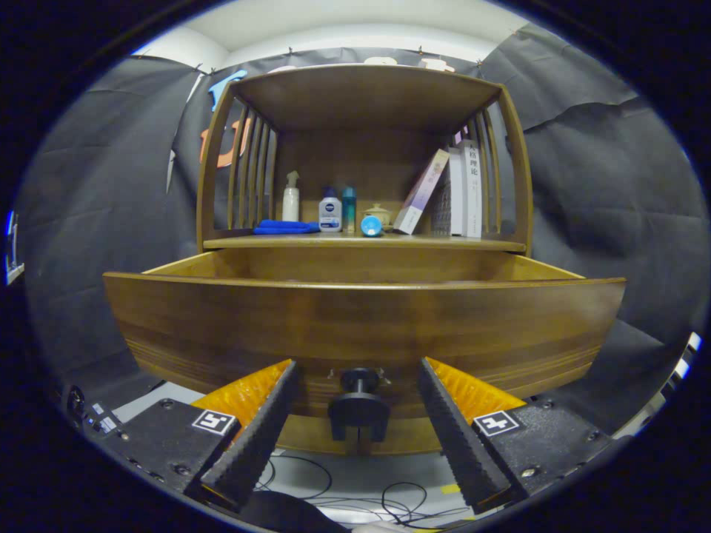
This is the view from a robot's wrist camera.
How far off is the black knob from whoever took this picture (inches)? No need to be exact. Answer "NOT_FOUND" if you can't see it.
4
How far is the surface at (407, 313) from where the picture was taken (inches)? No need to be exact.
5
For this image, is the surface at (286, 297) less than 3 inches away from the camera?
no
